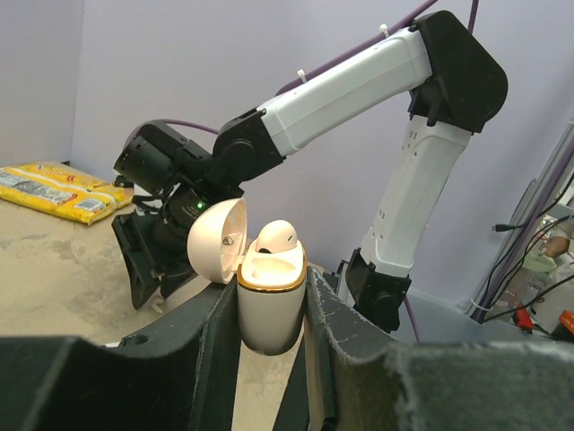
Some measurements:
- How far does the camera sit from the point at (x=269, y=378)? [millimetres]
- 431mm.
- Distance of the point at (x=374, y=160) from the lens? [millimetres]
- 726mm.
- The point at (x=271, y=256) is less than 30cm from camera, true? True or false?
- True.
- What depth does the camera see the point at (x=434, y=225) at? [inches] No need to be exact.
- 29in.
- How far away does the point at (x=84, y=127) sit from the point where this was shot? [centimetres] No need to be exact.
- 86cm.
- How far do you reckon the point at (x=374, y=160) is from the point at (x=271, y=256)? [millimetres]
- 639mm.
